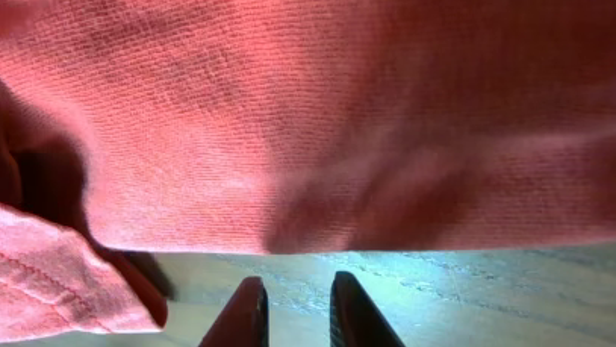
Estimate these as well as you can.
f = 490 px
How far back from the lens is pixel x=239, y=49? It's roughly 2.7 in from the lens.
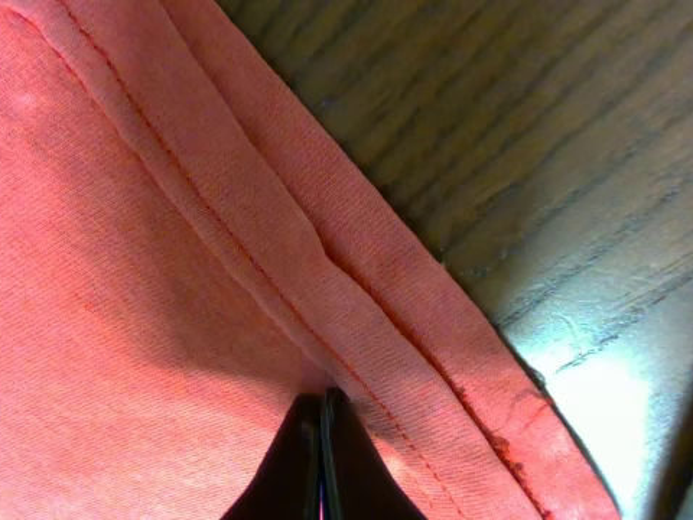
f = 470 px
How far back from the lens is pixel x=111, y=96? It's roughly 3.0 in from the lens.
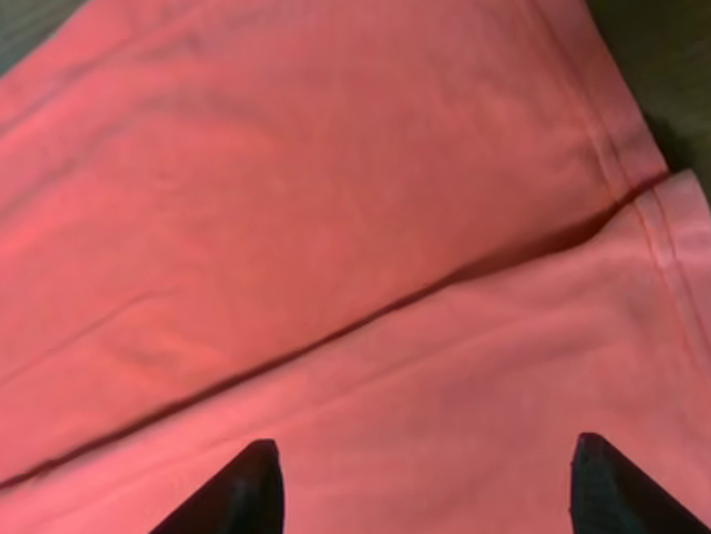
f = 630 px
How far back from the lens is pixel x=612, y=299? It's roughly 8.1 in from the lens.
